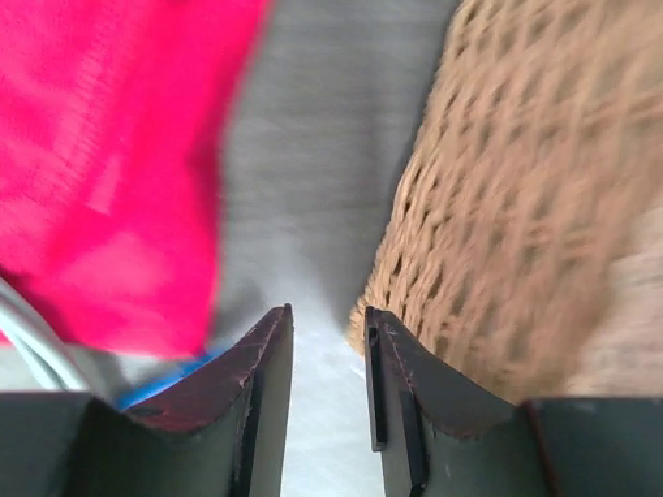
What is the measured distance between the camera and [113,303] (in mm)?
198

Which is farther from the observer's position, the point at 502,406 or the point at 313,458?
the point at 313,458

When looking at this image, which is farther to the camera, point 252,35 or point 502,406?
point 252,35

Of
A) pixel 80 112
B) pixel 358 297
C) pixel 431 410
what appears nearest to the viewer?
pixel 431 410

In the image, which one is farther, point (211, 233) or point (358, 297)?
point (358, 297)

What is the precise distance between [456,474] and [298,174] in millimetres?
172

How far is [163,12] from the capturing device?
17.4cm

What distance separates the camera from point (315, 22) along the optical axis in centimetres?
20.0

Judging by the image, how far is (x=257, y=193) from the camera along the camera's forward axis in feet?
0.685

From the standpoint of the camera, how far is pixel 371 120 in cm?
21.3

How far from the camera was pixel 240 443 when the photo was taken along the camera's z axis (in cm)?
7.4

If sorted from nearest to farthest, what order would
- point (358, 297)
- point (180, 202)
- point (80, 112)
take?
point (80, 112) < point (180, 202) < point (358, 297)

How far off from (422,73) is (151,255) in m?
0.132

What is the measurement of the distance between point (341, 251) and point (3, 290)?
0.129 m

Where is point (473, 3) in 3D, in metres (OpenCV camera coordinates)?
(0.053, -0.092, 0.191)

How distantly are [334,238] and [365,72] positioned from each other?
7.0cm

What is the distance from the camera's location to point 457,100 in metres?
0.177

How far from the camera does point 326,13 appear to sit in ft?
0.656

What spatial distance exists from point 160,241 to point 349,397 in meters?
0.111

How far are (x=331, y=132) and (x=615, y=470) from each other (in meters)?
0.190

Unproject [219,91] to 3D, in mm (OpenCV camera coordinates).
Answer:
(-41, -58, 191)

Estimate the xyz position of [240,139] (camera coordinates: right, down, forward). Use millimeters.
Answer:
(-36, -43, 203)

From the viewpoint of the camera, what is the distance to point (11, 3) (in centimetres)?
16.3
